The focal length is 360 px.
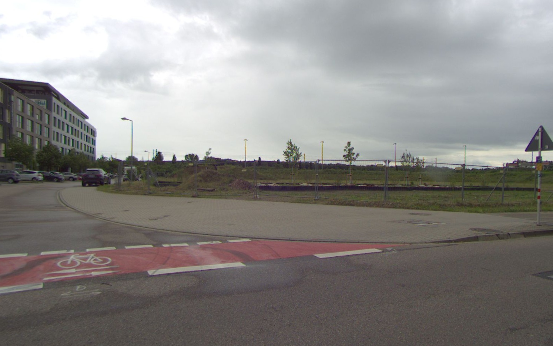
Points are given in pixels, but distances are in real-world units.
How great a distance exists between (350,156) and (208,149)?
21518 millimetres

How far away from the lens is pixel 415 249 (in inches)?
279

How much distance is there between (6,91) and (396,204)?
75058 millimetres

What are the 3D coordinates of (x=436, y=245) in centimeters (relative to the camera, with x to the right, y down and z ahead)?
(317, 139, 738)

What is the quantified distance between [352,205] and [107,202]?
1100 centimetres

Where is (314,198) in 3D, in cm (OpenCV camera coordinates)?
(182, 116, 1752)

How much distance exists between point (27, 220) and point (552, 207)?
19.4 meters

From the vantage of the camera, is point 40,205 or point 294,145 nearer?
point 40,205

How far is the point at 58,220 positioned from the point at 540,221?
13.7 m

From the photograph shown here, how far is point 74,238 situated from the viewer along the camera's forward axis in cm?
704

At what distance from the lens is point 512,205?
15679 mm

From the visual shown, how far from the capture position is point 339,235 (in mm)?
8231

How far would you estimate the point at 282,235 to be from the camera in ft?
26.9

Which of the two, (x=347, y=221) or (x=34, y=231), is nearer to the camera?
(x=34, y=231)

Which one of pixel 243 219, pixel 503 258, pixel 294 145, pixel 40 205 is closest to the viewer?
pixel 503 258

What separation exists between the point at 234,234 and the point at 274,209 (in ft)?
16.2

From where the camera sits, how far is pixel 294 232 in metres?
8.41

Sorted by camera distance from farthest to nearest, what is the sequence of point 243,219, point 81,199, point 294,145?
point 294,145 > point 81,199 > point 243,219

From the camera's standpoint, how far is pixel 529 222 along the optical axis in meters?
10.7

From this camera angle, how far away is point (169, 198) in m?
17.5

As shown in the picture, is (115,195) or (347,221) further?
(115,195)

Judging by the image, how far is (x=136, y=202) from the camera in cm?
1606

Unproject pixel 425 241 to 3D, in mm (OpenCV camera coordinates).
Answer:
(3142, 1385, 7851)
